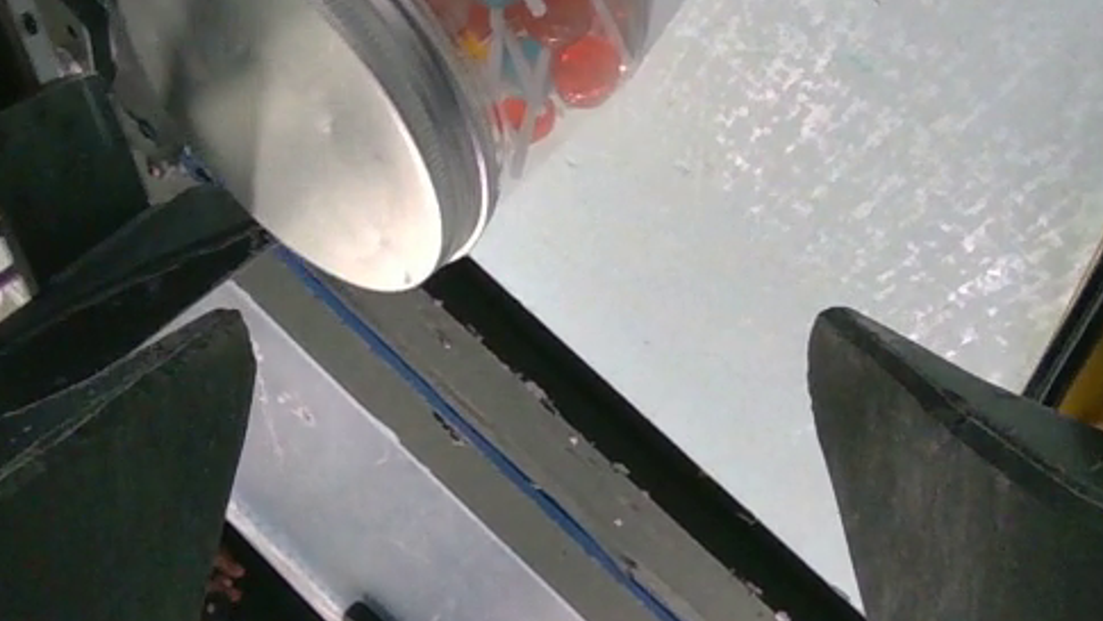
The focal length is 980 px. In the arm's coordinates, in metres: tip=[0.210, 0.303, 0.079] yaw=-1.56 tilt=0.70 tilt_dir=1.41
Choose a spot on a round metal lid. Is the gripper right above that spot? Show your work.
Round metal lid: pixel (305, 85)
Where the gripper would land: (768, 95)
Error right in the picture ≈ -0.053 m
Error up in the picture ≈ 0.018 m
Picture right, in the arm's axes = (cos(yaw), sin(yaw)) = (cos(-1.56), sin(-1.56)) = (0.011, -1.000)
Picture up, in the arm's axes = (-sin(yaw), cos(yaw)) = (1.000, 0.011)
Move = error right × picture right + error up × picture up = -0.053 × (0.011, -1.000) + 0.018 × (1.000, 0.011) = (0.017, 0.053) m
Goal = tip + move = (0.210, 0.303) + (0.017, 0.053) = (0.227, 0.356) m
Length of the move = √(0.017² + 0.053²) = 0.056 m
Lined up (within 0.02 m)? 0.056 ≥ 0.02, so no
